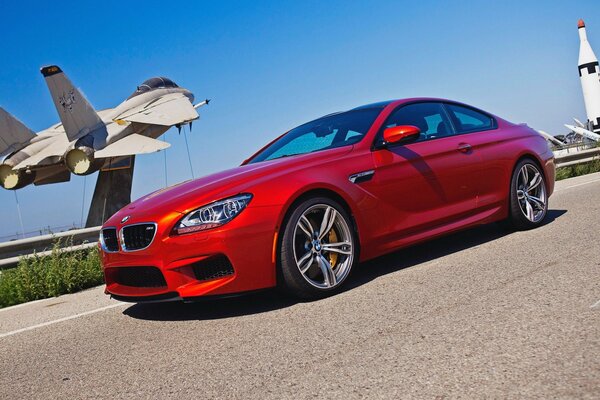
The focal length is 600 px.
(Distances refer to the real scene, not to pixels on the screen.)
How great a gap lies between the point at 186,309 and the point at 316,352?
5.83 ft

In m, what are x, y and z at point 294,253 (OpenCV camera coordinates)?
(-0.04, 0.36, 4.05)

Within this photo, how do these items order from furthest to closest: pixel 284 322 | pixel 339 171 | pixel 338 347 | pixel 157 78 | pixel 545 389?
pixel 157 78
pixel 339 171
pixel 284 322
pixel 338 347
pixel 545 389

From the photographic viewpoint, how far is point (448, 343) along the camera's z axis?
2906mm

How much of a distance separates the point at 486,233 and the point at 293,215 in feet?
9.67

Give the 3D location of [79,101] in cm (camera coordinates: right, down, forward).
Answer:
(-1211, -541, 3306)

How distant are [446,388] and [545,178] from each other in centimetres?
459

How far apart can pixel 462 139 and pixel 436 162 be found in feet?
1.89

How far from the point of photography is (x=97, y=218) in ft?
122

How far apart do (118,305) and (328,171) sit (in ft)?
7.31

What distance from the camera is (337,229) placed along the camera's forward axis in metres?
4.43

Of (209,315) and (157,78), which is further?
(157,78)

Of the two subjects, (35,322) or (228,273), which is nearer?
(228,273)

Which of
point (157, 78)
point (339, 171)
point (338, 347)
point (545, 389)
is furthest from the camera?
point (157, 78)

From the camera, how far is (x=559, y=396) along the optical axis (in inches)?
85.7

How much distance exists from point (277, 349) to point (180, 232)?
1.14 m

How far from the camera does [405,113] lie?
5.38 meters

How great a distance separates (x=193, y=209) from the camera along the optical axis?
3945mm

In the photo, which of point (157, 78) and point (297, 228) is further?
point (157, 78)

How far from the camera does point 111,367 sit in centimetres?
330

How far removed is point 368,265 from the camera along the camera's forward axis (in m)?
5.41

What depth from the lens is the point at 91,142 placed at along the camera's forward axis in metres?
32.9

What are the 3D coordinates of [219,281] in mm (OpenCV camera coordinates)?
(-517, 524, 3869)
